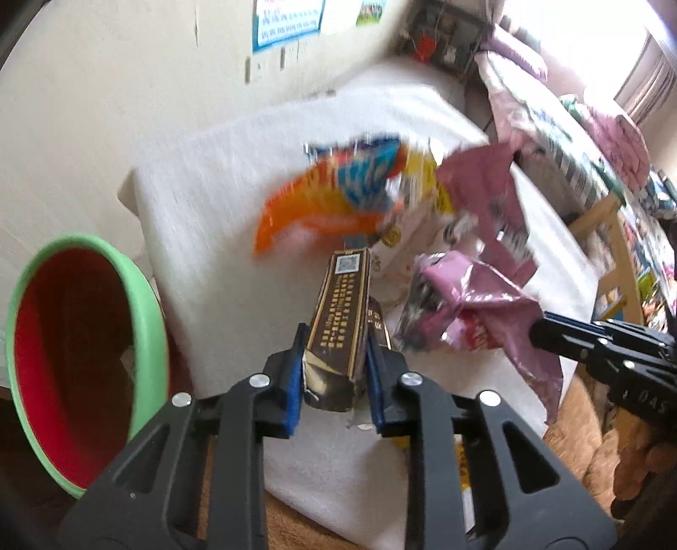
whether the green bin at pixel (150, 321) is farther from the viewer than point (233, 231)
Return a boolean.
False
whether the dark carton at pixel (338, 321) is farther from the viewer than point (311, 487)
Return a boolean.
False
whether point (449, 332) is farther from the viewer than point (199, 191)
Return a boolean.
False
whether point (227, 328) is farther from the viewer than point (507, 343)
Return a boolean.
True
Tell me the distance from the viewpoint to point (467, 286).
11.5 centimeters.
